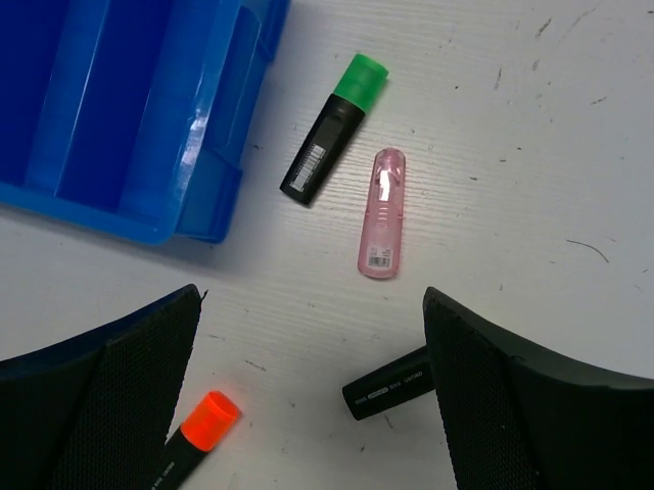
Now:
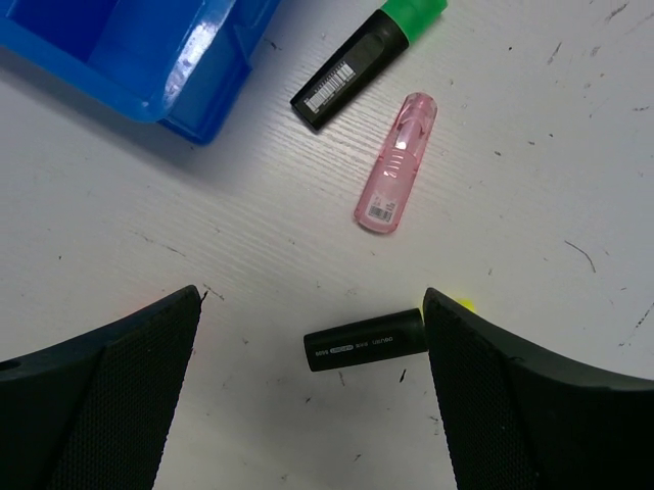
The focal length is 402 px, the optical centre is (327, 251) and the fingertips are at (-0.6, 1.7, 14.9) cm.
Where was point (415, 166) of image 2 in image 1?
[399, 211]
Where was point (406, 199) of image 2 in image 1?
[399, 242]
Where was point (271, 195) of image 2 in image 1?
[284, 269]
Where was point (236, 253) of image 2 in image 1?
[266, 327]
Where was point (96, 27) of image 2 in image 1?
[119, 178]
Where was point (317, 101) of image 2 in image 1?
[300, 181]
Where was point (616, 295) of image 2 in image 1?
[638, 279]
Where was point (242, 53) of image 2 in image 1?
[229, 162]
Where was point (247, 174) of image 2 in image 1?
[260, 256]
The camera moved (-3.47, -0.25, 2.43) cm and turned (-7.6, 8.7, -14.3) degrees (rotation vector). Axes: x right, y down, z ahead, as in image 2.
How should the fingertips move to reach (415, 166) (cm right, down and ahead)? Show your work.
Same point in image 1: (399, 211)
Lens distortion: small
With the camera's turn undone = (399, 211) rotated by (7.6, -8.7, 14.3) degrees = (353, 169)
Parallax in x = 353 - 415 = -62 px
Pixels from centre = 353 - 327 = 26 px
Depth = (focal length * move right - pixels from centre * move ahead) / parallax = (402 * (-3.47) - 26 * 2.43) / (-62) = (-1394.94 - 63.18) / (-62) = -1458.12 / (-62) = 23.5 cm
Right of the camera = (x - centre x) * depth / focal length = (415 - 327) * 23.5 / 402 = 5.1 cm
Down from the camera = (y - centre y) * depth / focal length = (166 - 251) * 23.5 / 402 = -5.0 cm
From the fingertips = (right, down, depth) - fingertips = (5.1, -5.0, 23.5) - (-0.6, 1.7, 14.9) = (5.7, -6.7, 8.6) cm
Would the fingertips close on that exact spot? no
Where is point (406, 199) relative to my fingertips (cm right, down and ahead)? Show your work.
Same point in image 1: (399, 242)
Lens distortion: small
With the camera's turn undone = (399, 242) rotated by (7.6, -8.7, 14.3) degrees = (345, 200)
Parallax in x = 345 - 406 = -61 px
Pixels from centre = 345 - 327 = 18 px
Depth = (focal length * move right - pixels from centre * move ahead) / parallax = (402 * (-3.47) - 18 * 2.43) / (-61) = (-1394.94 - 43.74) / (-61) = -1438.68 / (-61) = 23.6 cm
Right of the camera = (x - centre x) * depth / focal length = (406 - 327) * 23.6 / 402 = 4.6 cm
Down from the camera = (y - centre y) * depth / focal length = (199 - 251) * 23.6 / 402 = -3.1 cm
From the fingertips = (right, down, depth) - fingertips = (4.6, -3.1, 23.6) - (-0.6, 1.7, 14.9) = (5.2, -4.8, 8.7) cm
Would the fingertips close on that exact spot? no
